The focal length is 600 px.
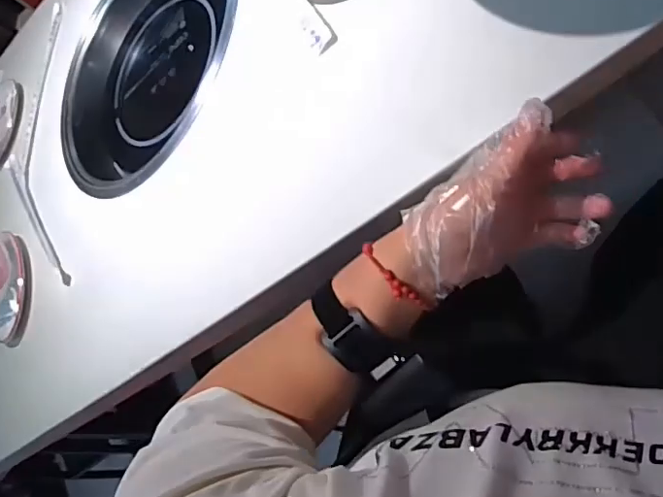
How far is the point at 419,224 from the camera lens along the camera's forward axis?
0.39 m

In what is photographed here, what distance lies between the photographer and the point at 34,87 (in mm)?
919

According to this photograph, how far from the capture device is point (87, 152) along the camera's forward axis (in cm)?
86.4

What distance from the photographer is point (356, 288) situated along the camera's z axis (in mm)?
408

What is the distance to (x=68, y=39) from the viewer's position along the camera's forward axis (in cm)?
87.4

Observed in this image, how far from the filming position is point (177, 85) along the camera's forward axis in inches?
29.54

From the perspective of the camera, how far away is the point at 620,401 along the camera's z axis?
288mm

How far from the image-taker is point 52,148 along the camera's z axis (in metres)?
0.82

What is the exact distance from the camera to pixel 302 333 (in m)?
0.41
